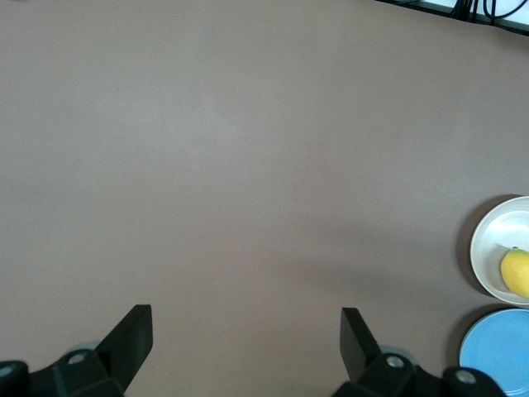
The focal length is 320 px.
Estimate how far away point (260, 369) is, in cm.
62.8
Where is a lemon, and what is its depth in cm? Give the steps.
Position in the image: (515, 264)
Edge pixels: (514, 247), (514, 293)
Span in pixels = 293 - 247 = 46 px
Actual span ≈ 8.0 cm
Depth = focal length × actual span / span in pixels = 320 × 8.0 / 46 = 55.7 cm
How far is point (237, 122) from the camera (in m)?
0.59
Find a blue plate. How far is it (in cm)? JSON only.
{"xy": [494, 347], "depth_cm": 60.5}
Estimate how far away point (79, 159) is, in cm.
60.7
